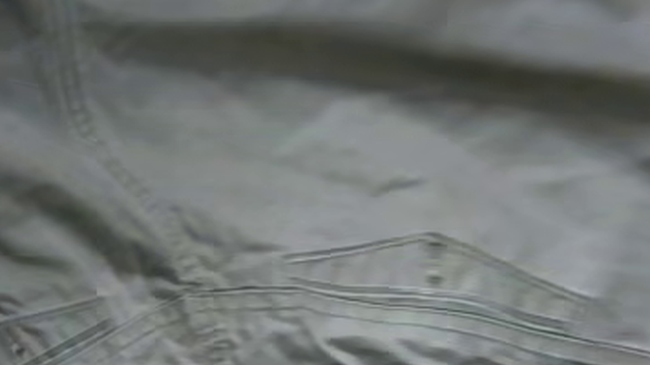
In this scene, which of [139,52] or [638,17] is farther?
[139,52]

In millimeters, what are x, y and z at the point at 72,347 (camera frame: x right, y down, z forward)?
(-141, 93, 324)

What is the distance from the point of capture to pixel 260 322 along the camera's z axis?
0.297 meters

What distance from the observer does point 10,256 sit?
12.82 inches

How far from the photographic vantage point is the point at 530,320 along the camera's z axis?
26.8 centimetres

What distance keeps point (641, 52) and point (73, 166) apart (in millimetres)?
273

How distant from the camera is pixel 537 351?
269 mm

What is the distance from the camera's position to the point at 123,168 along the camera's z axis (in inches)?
11.99

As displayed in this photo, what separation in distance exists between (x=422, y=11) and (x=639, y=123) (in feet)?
0.338

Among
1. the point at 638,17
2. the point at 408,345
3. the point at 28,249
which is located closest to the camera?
the point at 638,17

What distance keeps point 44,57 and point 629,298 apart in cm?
30.4

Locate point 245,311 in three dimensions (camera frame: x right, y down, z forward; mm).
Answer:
(-40, 66, 299)

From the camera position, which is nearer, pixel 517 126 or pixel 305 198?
pixel 517 126

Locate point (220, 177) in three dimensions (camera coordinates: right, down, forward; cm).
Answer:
(-5.2, -0.2, 29.4)

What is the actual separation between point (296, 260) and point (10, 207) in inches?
6.42

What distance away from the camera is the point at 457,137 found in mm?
267

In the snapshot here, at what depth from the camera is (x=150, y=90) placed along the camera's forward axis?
29.6 cm

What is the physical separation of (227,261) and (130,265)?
0.179 ft

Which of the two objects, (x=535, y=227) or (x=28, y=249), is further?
(x=28, y=249)

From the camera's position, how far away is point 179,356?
310 mm

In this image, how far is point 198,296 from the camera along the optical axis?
303mm

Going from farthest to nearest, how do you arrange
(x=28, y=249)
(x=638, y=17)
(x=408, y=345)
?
1. (x=28, y=249)
2. (x=408, y=345)
3. (x=638, y=17)

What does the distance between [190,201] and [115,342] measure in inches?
3.64
